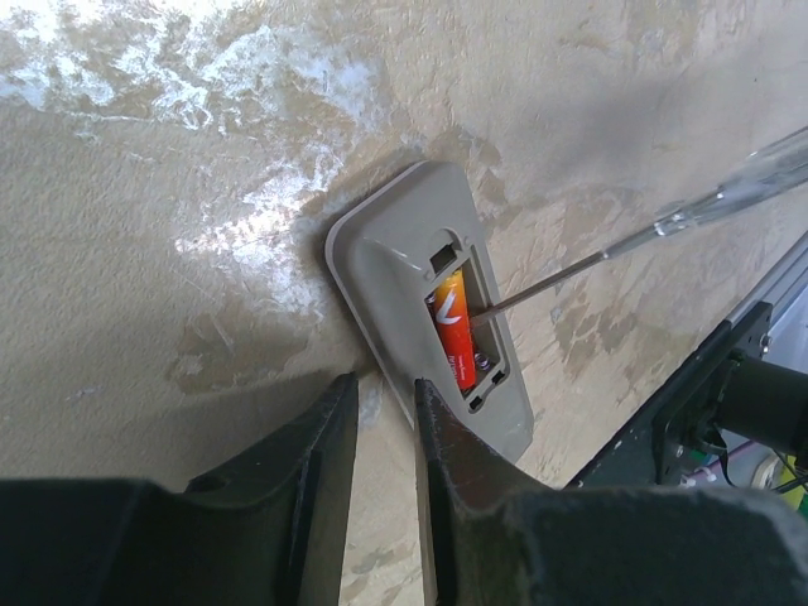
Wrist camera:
The screwdriver located at (775, 169) lies ahead of the gripper tips, along the gripper axis, by 0.016 m.
Relative to my fingers, the screwdriver located at (775, 169) is on my right.
